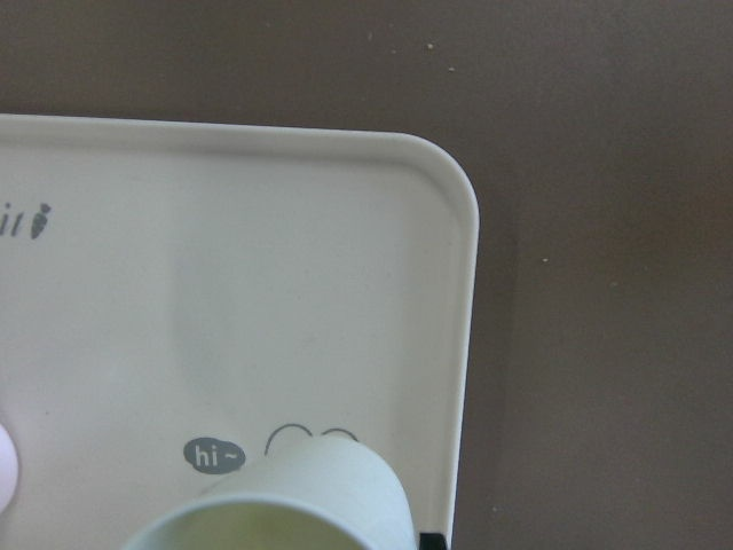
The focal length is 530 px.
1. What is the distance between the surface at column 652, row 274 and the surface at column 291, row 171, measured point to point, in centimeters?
About 14.9 centimeters apart.
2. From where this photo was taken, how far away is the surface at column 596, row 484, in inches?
Maybe 8.3 inches.
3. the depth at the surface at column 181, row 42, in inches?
Close to 9.1 inches.
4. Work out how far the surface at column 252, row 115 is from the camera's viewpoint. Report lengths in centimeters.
Maybe 22.6 centimeters.
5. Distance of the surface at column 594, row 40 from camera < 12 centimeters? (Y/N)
N
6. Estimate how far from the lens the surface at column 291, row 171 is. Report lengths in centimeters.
Roughly 22.2 centimeters from the viewpoint.
